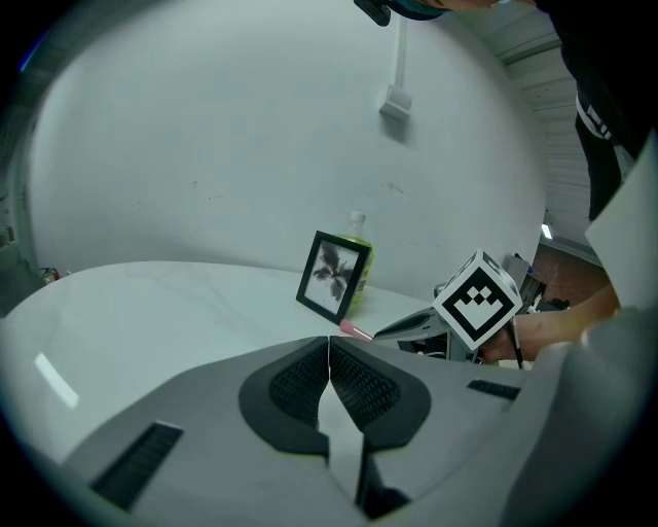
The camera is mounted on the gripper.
Pixel column 281, row 363 is how far from the camera? No need to be exact. Reply in plain English.
Answer:
Looks like 6 cm.
Pixel column 399, row 353 is how far from the camera? No need to be exact. Reply in plain English.
Answer:
Looks like 7 cm.
Pixel column 448, row 290 is how far from the camera? No need to be exact. Reply in plain English.
Answer:
Looks like 13 cm.
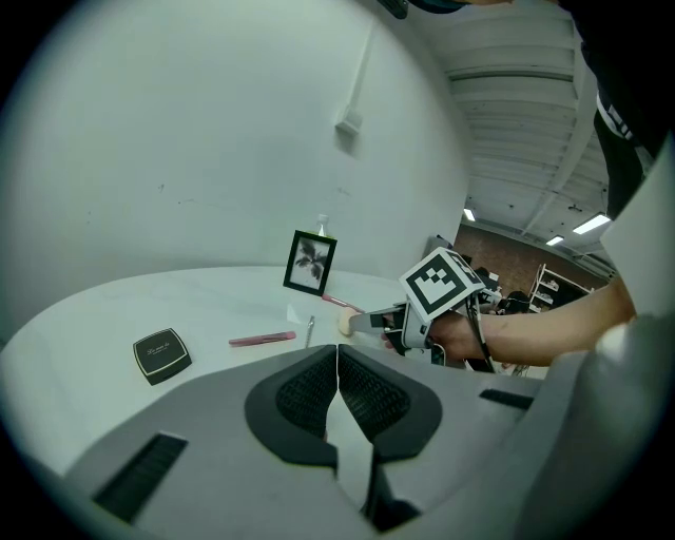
Pixel column 437, row 271 is how far from the camera? No need to be exact. Reply in plain English.
Answer:
Looks like 17 cm.
Pixel column 347, row 121 is how far from the camera? No need to be exact. Reply in plain English.
Answer:
Looks like 45 cm.
Pixel column 313, row 196 is how far from the camera? No need to be exact. Reply in plain English.
Answer:
Looks like 54 cm.
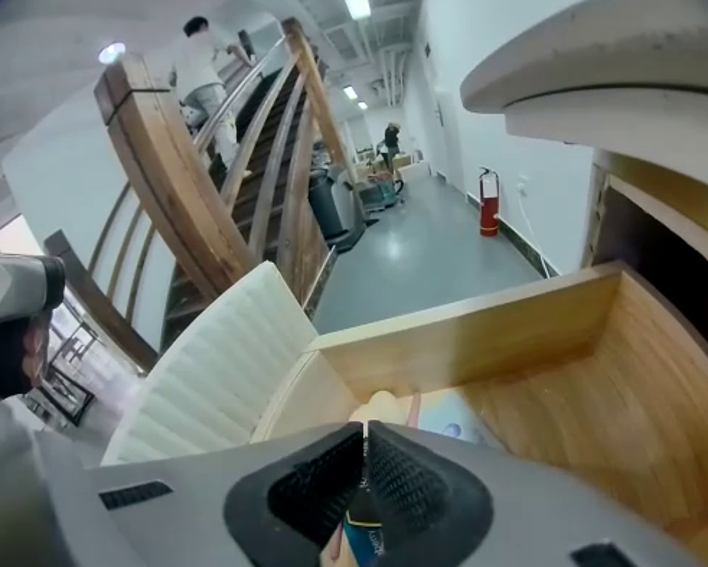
Pixel column 284, row 215 is how far from the camera? No need to be exact. Reply in plain English.
Answer:
Looks like 130 cm.
Pixel column 260, row 257 is how far from the camera? No need to be exact. Reply in plain English.
Answer:
Looks like 88 cm.
Pixel column 192, row 168 is how far from the camera? No need to be exact. Reply in plain English.
Answer:
Looks like 53 cm.
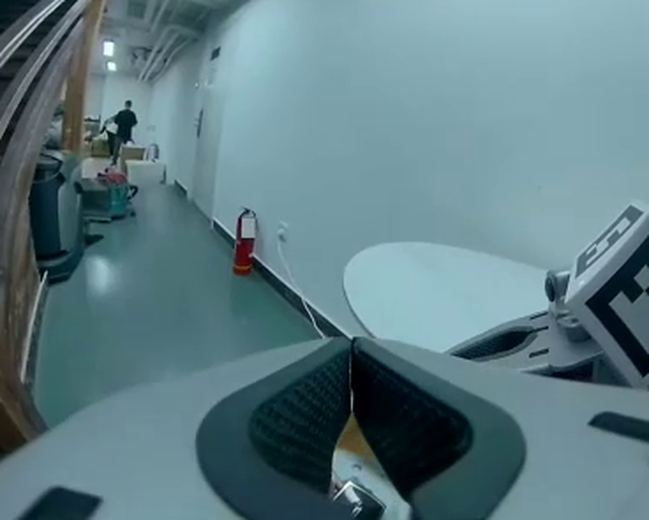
Pixel column 554, row 293 is how far from the camera? No need to be exact. Reply in plain English.
Answer:
Looks like 15 cm.
Pixel column 383, row 194 is how far from the camera? No need to be exact. Reply in plain English.
Answer:
Looks like 105 cm.
Pixel column 291, row 355 is how far from the camera? No need to be exact. Reply in plain English.
Answer:
Looks like 9 cm.
